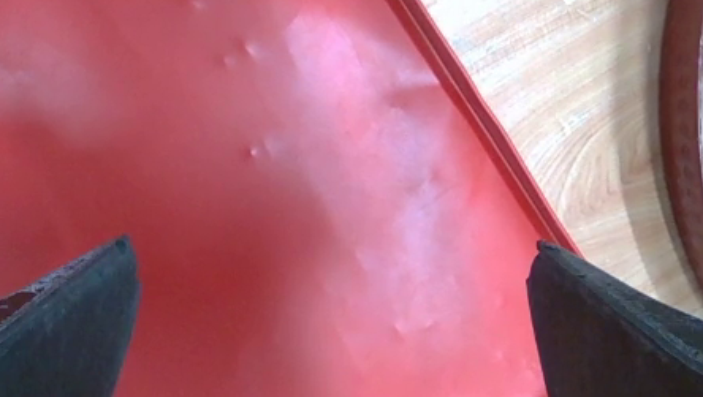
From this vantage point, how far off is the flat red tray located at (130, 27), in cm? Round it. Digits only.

19

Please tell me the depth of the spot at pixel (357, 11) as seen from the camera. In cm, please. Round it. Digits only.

21

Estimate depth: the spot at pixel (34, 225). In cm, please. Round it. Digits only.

18

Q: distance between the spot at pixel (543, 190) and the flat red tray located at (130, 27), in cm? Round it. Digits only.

14

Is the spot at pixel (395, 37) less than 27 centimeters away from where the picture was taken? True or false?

true

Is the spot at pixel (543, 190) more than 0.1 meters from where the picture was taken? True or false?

true

